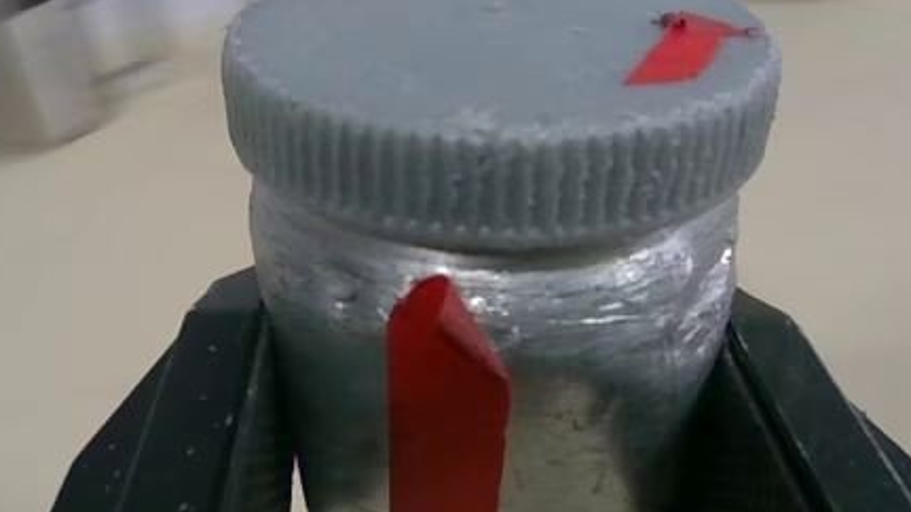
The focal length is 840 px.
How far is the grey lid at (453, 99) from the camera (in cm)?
6.4
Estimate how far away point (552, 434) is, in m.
0.065
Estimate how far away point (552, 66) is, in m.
0.066
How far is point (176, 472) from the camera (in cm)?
6.2
